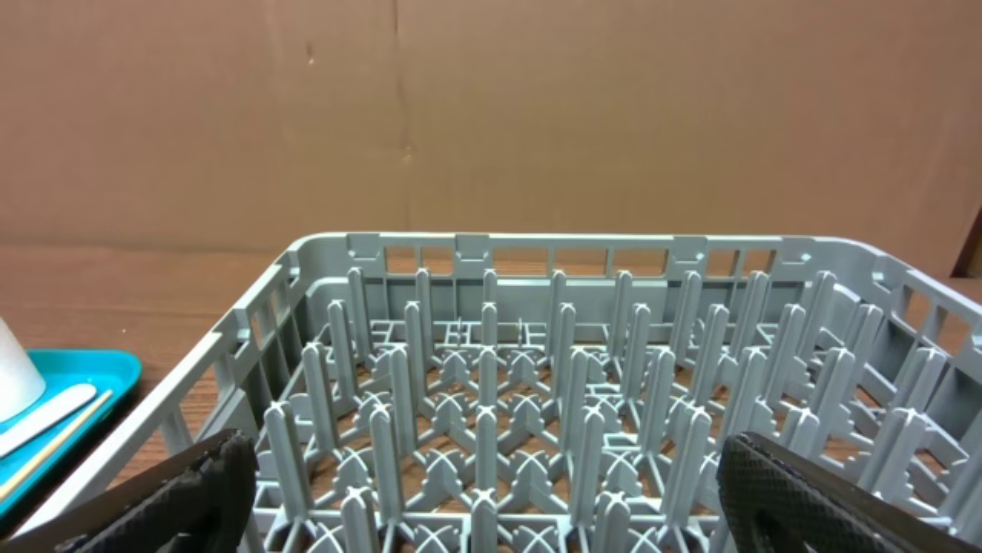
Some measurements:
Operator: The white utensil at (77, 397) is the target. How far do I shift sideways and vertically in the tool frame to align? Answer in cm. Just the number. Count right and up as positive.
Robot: (-31.3, -16.9)
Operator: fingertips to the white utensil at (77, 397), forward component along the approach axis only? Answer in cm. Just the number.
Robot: 22.9
